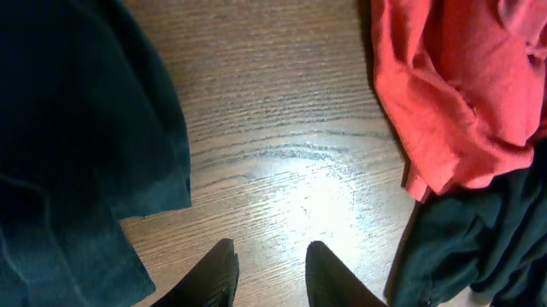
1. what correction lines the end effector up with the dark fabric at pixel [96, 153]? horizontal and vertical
0.073 m left and 0.023 m up, roughly.
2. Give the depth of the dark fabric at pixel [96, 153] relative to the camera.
Depth: 0.115 m.
